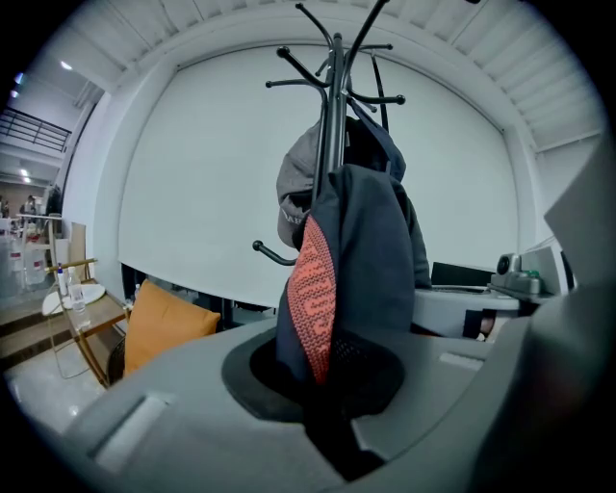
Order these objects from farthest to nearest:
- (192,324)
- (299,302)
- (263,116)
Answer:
(263,116)
(192,324)
(299,302)

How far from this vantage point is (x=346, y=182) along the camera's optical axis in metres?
0.106

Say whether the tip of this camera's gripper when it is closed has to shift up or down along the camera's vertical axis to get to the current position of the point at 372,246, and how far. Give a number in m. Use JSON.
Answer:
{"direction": "up", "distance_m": 0.051}

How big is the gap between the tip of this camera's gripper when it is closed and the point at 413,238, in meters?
0.107

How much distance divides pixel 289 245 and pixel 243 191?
0.414 metres

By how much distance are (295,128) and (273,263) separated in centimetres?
64.2

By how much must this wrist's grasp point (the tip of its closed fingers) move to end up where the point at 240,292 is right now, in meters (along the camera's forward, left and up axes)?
(0.495, 0.315, -0.166)

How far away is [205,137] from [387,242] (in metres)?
0.978

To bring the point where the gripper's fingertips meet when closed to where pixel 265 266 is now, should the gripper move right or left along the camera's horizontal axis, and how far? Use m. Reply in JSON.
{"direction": "left", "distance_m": 0.191}

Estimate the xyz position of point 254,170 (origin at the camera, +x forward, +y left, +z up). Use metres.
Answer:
(0.593, 0.240, 0.330)

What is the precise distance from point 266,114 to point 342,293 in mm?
888

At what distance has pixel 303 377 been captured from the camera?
0.223 ft

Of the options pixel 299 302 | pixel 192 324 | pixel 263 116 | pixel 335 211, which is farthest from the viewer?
pixel 263 116

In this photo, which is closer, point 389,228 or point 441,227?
point 389,228

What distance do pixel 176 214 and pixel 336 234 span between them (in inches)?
34.28

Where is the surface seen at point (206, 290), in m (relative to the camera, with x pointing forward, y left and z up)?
(0.602, 0.491, -0.224)

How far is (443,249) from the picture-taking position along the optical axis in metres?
0.619

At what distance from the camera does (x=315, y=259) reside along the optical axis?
0.083 meters

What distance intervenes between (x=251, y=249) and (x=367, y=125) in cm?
57.8

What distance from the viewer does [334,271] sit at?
8.2cm

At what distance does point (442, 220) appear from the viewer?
2.012 ft

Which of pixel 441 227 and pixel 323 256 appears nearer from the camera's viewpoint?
pixel 323 256

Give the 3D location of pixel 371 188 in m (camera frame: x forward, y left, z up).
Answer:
(0.103, -0.049, 0.043)

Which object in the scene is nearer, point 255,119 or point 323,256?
point 323,256

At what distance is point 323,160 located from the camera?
0.689 feet

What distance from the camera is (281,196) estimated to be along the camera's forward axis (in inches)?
9.68

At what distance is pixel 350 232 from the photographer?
0.336 feet
